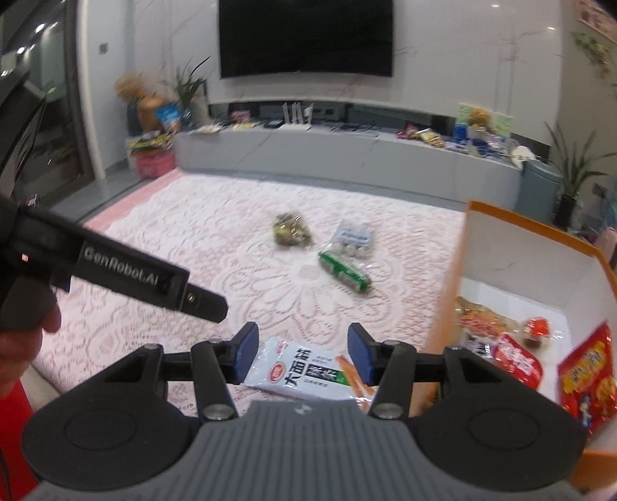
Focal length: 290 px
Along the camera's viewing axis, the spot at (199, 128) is 194 centimeters out.
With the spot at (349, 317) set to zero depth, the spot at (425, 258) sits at 9 centimeters.
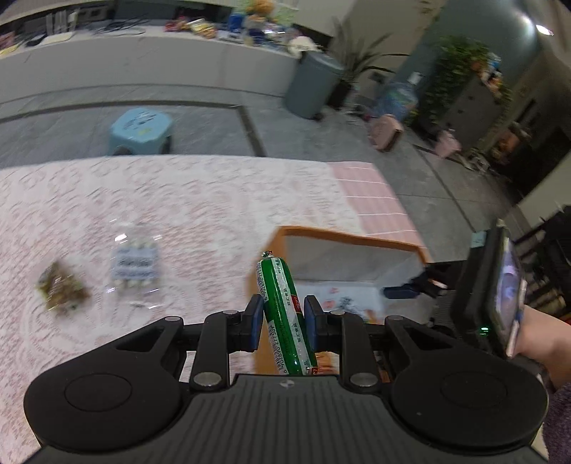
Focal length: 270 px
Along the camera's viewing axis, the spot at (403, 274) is 36 centimeters out.
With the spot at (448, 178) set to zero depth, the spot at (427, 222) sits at -58 centimeters.
